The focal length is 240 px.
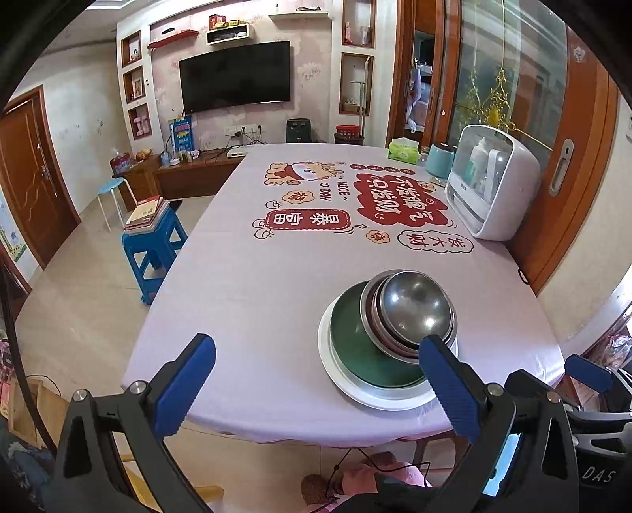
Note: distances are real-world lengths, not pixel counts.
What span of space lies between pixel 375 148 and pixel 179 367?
1201 millimetres

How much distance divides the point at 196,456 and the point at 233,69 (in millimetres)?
2799

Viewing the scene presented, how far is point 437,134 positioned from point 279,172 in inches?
31.09

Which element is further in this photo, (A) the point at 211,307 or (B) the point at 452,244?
(B) the point at 452,244

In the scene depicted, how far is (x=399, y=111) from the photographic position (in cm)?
146.4

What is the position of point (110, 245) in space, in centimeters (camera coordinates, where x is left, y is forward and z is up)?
(196.5, 172.2, 22.0)

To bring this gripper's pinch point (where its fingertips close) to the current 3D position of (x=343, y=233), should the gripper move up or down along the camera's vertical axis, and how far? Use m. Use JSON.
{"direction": "up", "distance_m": 0.115}

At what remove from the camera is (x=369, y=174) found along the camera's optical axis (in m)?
0.817

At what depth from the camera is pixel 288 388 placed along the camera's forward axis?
311 millimetres

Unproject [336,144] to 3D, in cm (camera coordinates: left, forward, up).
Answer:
(-10.6, 106.8, 59.8)

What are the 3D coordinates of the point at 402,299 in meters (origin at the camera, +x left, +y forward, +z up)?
(-0.113, 0.296, -0.040)

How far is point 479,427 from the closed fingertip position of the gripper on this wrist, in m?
0.097

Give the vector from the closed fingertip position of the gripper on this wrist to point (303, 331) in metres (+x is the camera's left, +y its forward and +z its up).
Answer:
(0.018, 0.249, -0.067)

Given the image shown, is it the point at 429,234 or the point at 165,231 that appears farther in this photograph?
the point at 165,231

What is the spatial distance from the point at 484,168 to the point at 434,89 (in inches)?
30.81

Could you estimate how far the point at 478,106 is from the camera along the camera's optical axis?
2.024ft

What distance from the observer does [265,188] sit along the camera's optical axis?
2.375 feet

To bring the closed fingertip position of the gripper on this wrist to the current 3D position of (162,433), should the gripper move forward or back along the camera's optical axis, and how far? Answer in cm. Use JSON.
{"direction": "back", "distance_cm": 7.7}

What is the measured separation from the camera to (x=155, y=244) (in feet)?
3.466

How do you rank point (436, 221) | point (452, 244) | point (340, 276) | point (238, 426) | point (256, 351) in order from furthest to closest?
point (436, 221)
point (452, 244)
point (340, 276)
point (256, 351)
point (238, 426)

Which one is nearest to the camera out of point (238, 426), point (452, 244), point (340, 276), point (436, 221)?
point (238, 426)

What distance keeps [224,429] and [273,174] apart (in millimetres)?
769

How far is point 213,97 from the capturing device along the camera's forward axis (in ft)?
5.829

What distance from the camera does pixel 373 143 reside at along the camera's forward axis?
6.756 ft

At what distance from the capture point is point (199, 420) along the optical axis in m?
0.268

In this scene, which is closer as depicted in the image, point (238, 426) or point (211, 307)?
point (238, 426)

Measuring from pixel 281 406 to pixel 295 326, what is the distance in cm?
13.5
